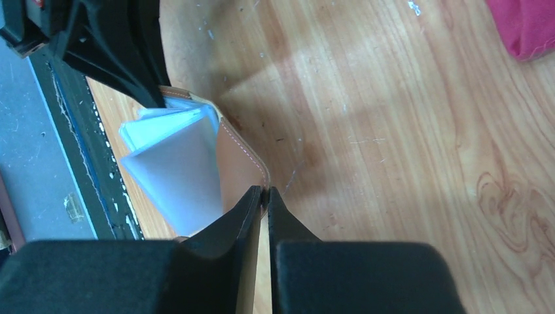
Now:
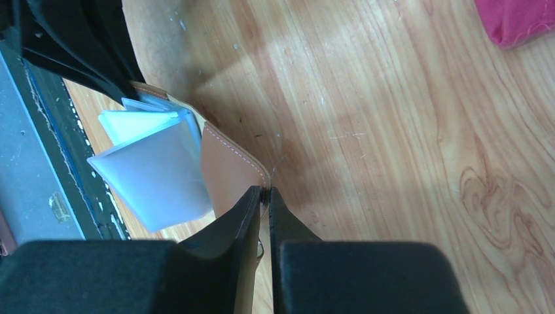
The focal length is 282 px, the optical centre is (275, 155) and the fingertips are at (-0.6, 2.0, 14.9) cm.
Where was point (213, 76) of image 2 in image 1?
[238, 82]
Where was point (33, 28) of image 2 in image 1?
[80, 33]
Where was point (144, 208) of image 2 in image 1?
[171, 207]
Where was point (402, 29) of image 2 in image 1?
[423, 42]
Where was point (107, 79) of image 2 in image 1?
[139, 83]
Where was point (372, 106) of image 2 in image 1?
[393, 113]
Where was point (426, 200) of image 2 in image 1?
[443, 203]
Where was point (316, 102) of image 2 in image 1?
[338, 108]
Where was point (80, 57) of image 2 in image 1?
[120, 62]
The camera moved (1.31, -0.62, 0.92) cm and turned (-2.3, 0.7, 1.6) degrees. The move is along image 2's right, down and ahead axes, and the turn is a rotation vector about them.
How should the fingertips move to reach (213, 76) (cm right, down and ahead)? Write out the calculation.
In image 1: (238, 82)
Lens distortion: small
With the camera's turn undone = (238, 82) rotated by (2.3, -0.7, -1.6) degrees = (232, 71)
Parallax in x = 232 - 213 = 19 px
Pixels from centre = 232 - 275 = -43 px
Depth = (focal length · move right - pixels from centre · move ahead) / parallax = (282 · 1.31 - (-43) · 0.92) / 19 = (369.42 - (-39.56)) / 19 = 408.98 / 19 = 21.5 cm
Right of the camera = (x - centre x) · depth / focal length = (213 - 275) · 21.5 / 282 = -4.7 cm
Down from the camera = (y - centre y) · depth / focal length = (76 - 155) · 21.5 / 282 = -6.0 cm
From the fingertips = (right, down, depth) - fingertips = (-4.7, -6.0, 21.5) - (-0.6, 2.0, 14.9) = (-4.1, -8.0, 6.6) cm
Would closing now pinch that exact spot? no
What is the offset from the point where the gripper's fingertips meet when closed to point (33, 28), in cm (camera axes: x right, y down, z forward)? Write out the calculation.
In image 1: (80, 33)
Lens distortion: small
With the camera's turn undone = (80, 33) rotated by (2.3, -0.7, -1.6) degrees = (68, 24)
Parallax in x = 68 - 33 = 35 px
Pixels from centre = 68 - 275 = -207 px
Depth = (focal length · move right - pixels from centre · move ahead) / parallax = (282 · 1.31 - (-207) · 0.92) / 35 = (369.42 - (-190.44)) / 35 = 559.86 / 35 = 16.0 cm
Right of the camera ≈ -13.9 cm
Down from the camera ≈ -7.3 cm
From the fingertips = (right, down, depth) - fingertips = (-13.9, -7.3, 16.0) - (-0.6, 2.0, 14.9) = (-13.3, -9.3, 1.1) cm
Would closing now pinch that exact spot? no
